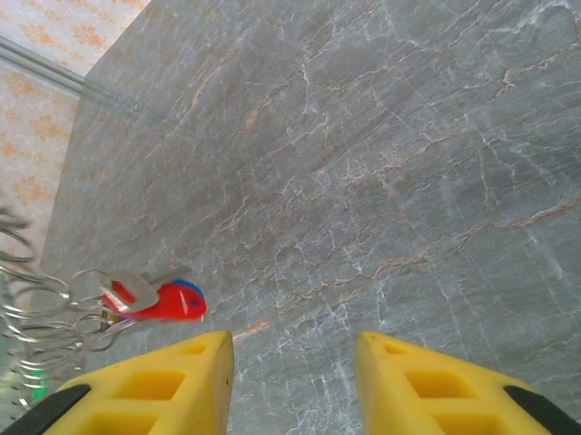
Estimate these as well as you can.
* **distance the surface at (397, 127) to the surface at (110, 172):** 43.2 cm
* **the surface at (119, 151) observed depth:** 49.3 cm
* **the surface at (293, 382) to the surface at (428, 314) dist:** 9.1 cm
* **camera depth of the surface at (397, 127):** 20.4 cm
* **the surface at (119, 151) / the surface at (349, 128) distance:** 38.7 cm
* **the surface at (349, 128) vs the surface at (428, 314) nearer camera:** the surface at (428, 314)
